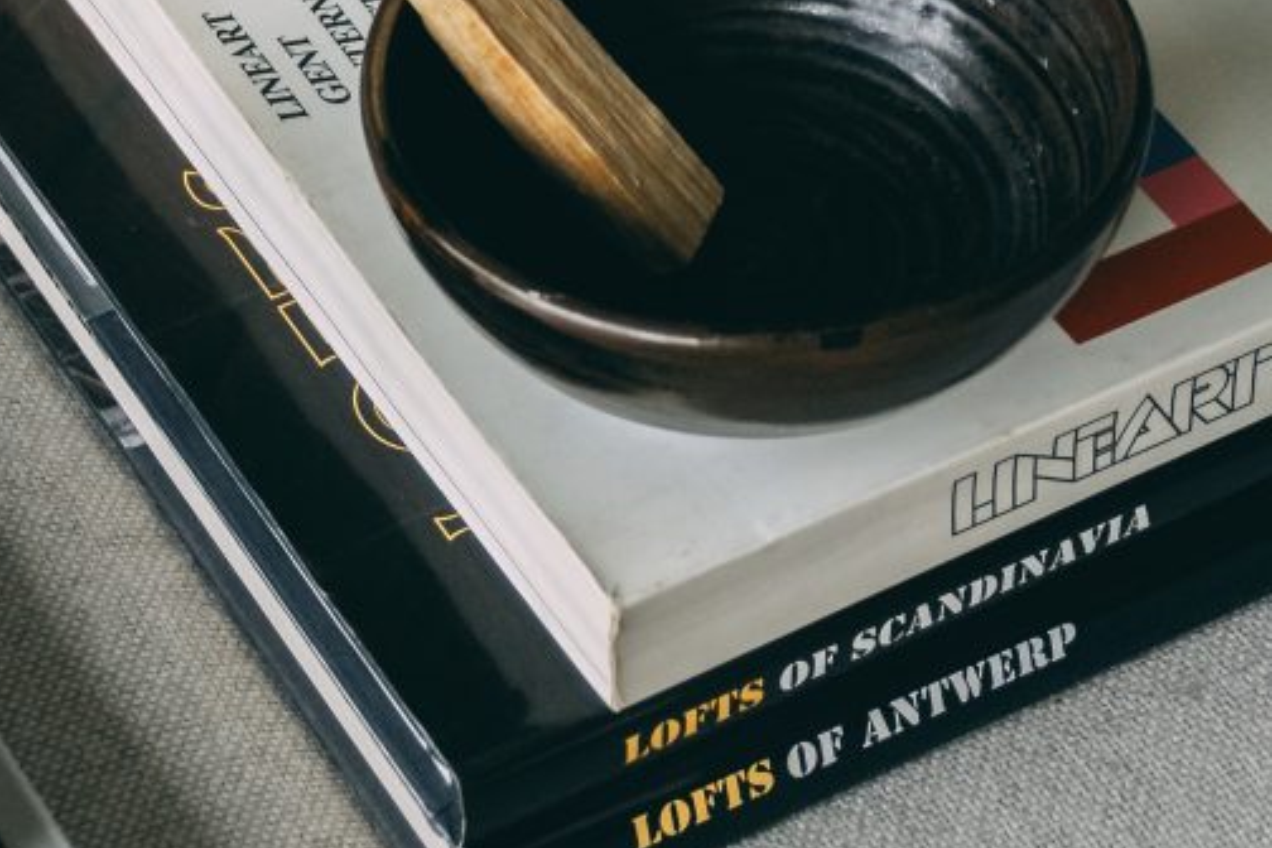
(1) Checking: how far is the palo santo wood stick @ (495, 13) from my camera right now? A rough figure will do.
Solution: approximately 74 cm
